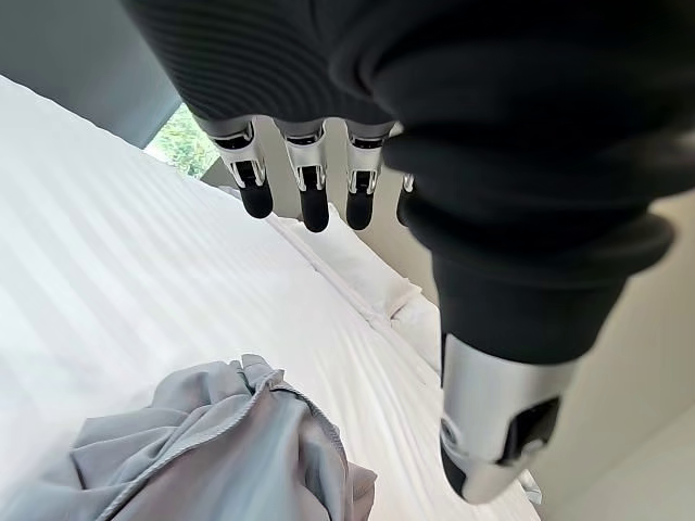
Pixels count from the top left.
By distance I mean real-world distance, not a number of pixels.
The straight-line distance between the point at 42,343 and the point at 376,408 is 452 millimeters.
From the lens, the point at 102,396 is about 204 millimeters away.
Relative to the point at 12,440, the point at 42,343 is further back by 45 millimeters.
